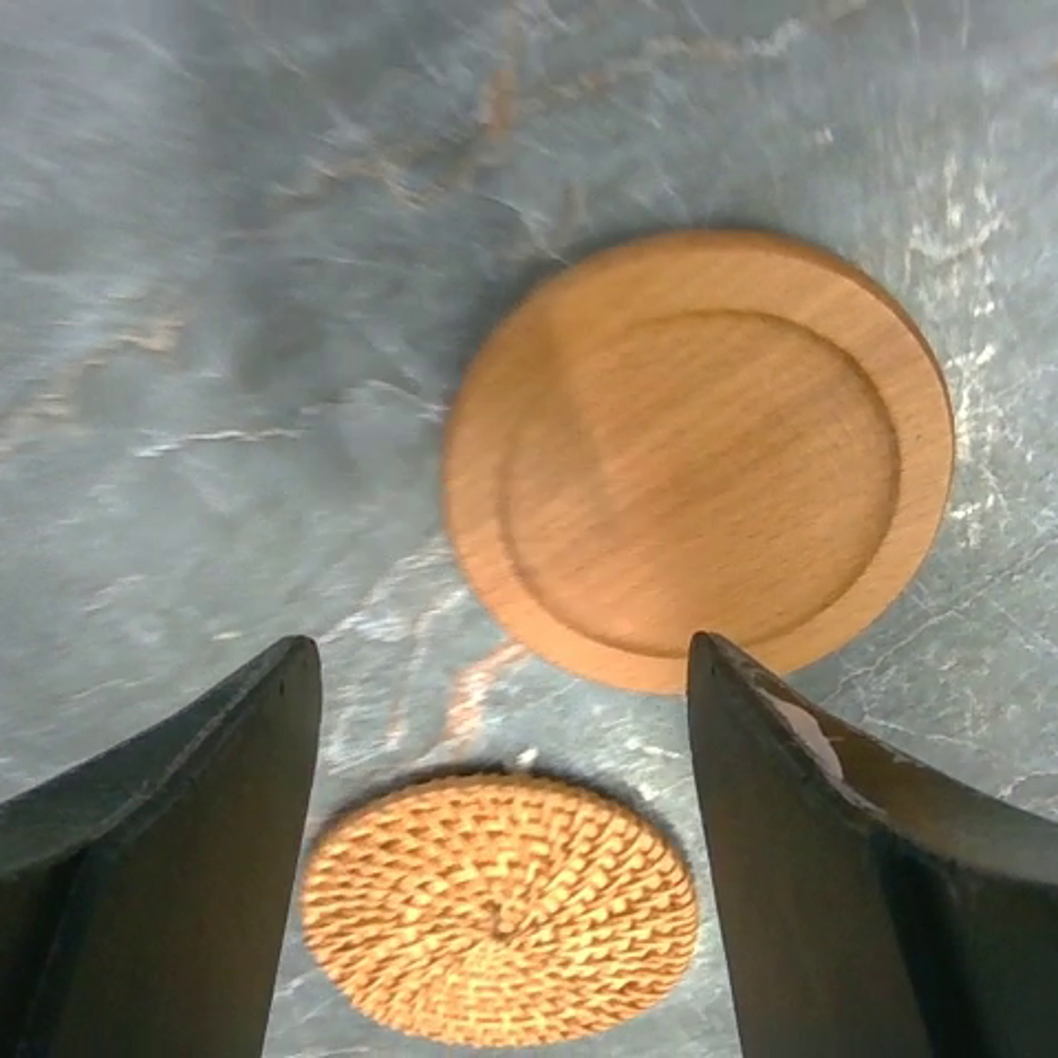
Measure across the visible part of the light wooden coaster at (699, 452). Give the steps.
Actual size ≈ 8.7 cm
Edges: (443, 503), (950, 411)
Size in the image = sqrt((950 - 443)^2 + (503 - 411)^2) = 515 px
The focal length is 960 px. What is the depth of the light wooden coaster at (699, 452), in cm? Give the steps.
Depth = focal length * actual size / size in the image = 960 * 8.7 / 515 = 16.2 cm
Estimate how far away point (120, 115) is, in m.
0.144
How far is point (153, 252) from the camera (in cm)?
15.4
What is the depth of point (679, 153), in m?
0.145
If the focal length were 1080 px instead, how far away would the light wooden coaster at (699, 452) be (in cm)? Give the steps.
Depth = focal length * actual size / size in the image = 1080 * 8.7 / 515 = 18.2 cm
